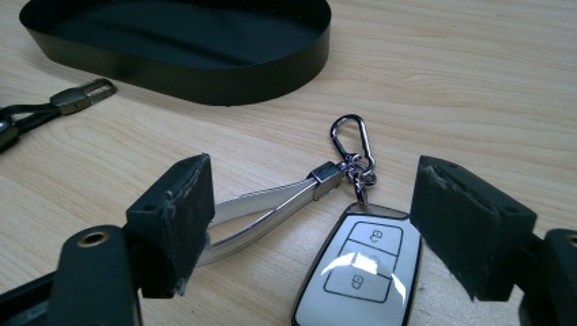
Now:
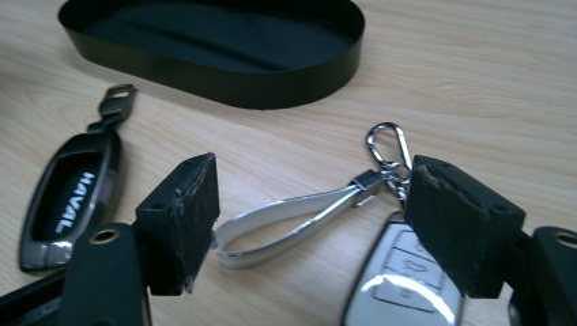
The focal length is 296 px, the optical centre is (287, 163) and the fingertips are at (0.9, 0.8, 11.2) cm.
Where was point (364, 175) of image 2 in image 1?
[322, 167]
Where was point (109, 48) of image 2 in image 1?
[72, 48]
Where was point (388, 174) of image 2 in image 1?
[349, 166]
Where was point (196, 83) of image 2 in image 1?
[161, 81]
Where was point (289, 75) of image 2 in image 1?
[256, 70]
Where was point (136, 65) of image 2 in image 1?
[103, 65]
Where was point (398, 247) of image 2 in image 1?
[352, 239]
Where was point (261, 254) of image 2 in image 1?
[219, 250]
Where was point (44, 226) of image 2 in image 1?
out of view
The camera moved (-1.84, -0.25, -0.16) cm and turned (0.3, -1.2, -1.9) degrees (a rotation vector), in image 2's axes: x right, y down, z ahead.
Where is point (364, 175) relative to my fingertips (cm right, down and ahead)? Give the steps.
In image 1: (322, 167)
Lens distortion: small
Corrected for the turn = (322, 167) rotated by (-0.3, 1.2, 1.9) degrees = (328, 170)
Parallax in x = 328 - 364 = -36 px
Pixels from centre = 328 - 287 = 41 px
Depth = (focal length * move right - pixels from centre * move ahead) / parallax = (296 * (-1.84) - 41 * (-0.16)) / (-36) = (-544.64 - (-6.56)) / (-36) = -538.08 / (-36) = 14.9 cm
Right of the camera = (x - centre x) * depth / focal length = (364 - 287) * 14.9 / 296 = 3.9 cm
Down from the camera = (y - centre y) * depth / focal length = (175 - 163) * 14.9 / 296 = 0.6 cm
From the fingertips = (right, down, depth) - fingertips = (3.9, 0.6, 14.9) - (0.9, 0.8, 11.2) = (3.0, -0.2, 3.7) cm
Between the fingers? no
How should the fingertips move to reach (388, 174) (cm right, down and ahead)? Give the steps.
In image 1: (349, 166)
Lens distortion: small
Corrected for the turn = (349, 166) rotated by (-0.3, 1.2, 1.9) degrees = (355, 170)
Parallax in x = 355 - 388 = -33 px
Pixels from centre = 355 - 287 = 68 px
Depth = (focal length * move right - pixels from centre * move ahead) / parallax = (296 * (-1.84) - 68 * (-0.16)) / (-33) = (-544.64 - (-10.88)) / (-33) = -533.76 / (-33) = 16.2 cm
Right of the camera = (x - centre x) * depth / focal length = (388 - 287) * 16.2 / 296 = 5.5 cm
Down from the camera = (y - centre y) * depth / focal length = (174 - 163) * 16.2 / 296 = 0.6 cm
From the fingertips = (right, down, depth) - fingertips = (5.5, 0.6, 16.2) - (0.9, 0.8, 11.2) = (4.6, -0.2, 5.0) cm
Between the fingers? no
